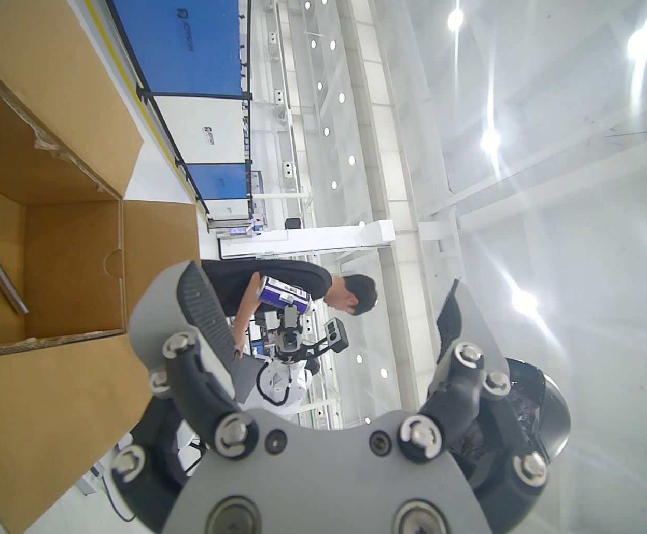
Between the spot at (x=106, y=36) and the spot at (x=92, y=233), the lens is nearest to the spot at (x=92, y=233).
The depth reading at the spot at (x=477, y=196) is 432 cm.
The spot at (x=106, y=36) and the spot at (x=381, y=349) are 661 cm apart.
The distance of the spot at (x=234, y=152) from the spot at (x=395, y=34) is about 486 cm.
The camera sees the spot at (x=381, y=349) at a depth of 612 cm.
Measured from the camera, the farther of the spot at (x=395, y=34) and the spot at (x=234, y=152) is the spot at (x=395, y=34).
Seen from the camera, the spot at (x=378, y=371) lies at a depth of 634 cm.
